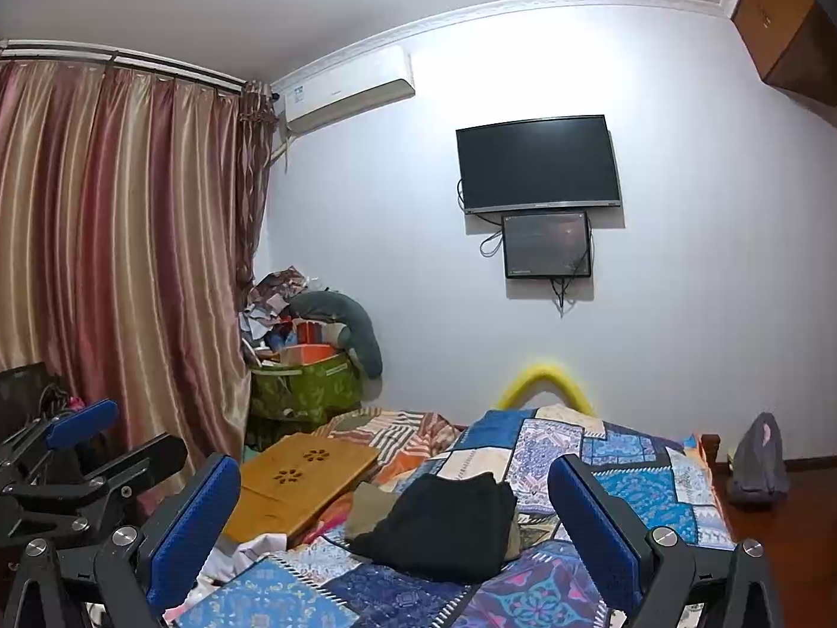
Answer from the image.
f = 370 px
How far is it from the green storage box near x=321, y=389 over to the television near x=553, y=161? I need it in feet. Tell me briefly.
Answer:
The green storage box near x=321, y=389 and the television near x=553, y=161 are 5.2 ft apart.
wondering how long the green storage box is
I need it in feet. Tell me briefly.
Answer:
Physically, the green storage box is about 2.1 ft in length.
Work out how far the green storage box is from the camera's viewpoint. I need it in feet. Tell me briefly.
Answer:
The distance between the lens and the green storage box is 6.0 ft.
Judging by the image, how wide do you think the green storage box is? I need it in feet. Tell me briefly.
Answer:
The width of the green storage box is 1.0 ft.
